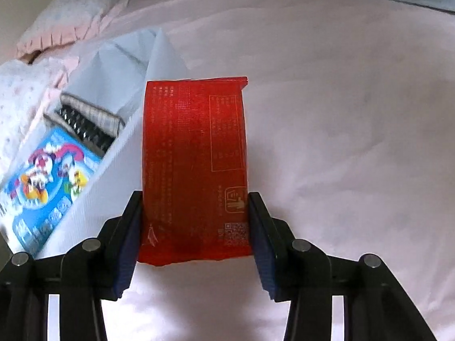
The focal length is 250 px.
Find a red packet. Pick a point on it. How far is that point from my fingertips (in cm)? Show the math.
Where the fingertips would meet: at (197, 204), depth ≈ 12.9 cm
Red packet: at (196, 190), depth ≈ 11.8 cm
Forward = object depth - fingertip depth = 11.8 - 12.9 = -1.1 cm
Right of the fingertips ≈ -0.1 cm
Down from the fingertips ≈ -1.0 cm
Total distance = sqrt(forward^2 + right^2 + down^2) = sqrt((-1.1)^2 + (-0.1)^2 + (-1.0)^2) = 1.5 cm
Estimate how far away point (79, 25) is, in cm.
57.9
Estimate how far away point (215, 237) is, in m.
0.108
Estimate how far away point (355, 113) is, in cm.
20.7
